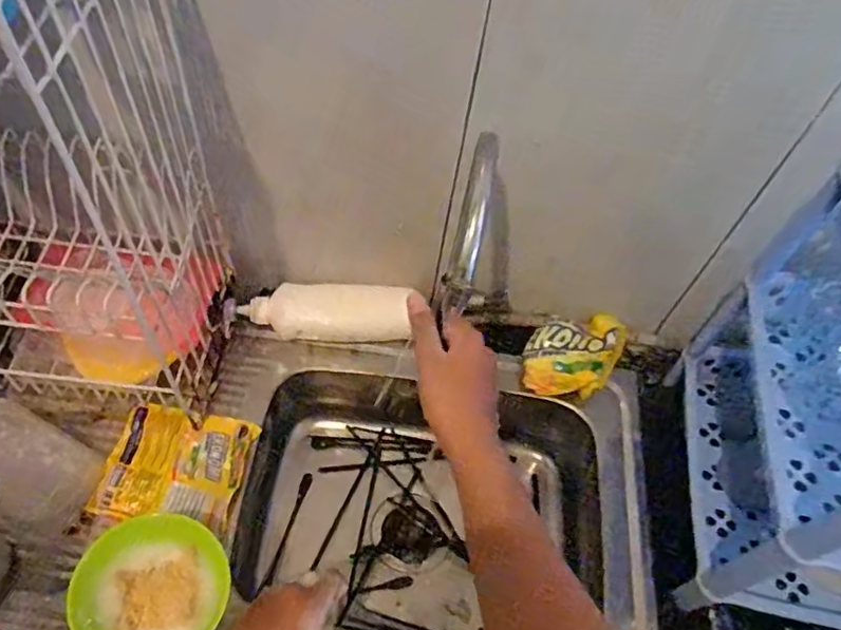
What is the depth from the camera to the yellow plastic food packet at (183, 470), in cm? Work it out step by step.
Opposite edges: (106, 458), (243, 482)
Real size across the view ≈ 16.6 cm
Size in the image = √((243 - 106)² + (482 - 458)²) = 139 px
Focal length ≈ 610 px
Depth = focal length × real size / size in the image = 610 × 16.6 / 139 = 72.8 cm
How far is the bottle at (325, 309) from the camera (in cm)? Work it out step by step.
Opposite edges: (237, 309), (408, 316)
Real size across the view ≈ 22.6 cm
Size in the image = √((408 - 237)² + (316 - 309)²) = 171 px
Depth = focal length × real size / size in the image = 610 × 22.6 / 171 = 80.6 cm
